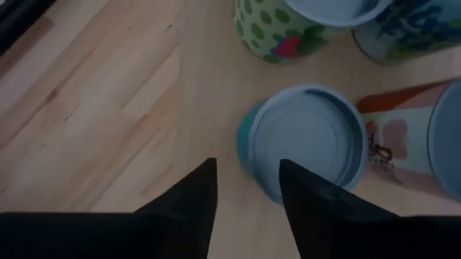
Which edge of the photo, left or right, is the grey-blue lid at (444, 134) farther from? left
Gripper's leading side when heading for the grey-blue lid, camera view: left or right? right
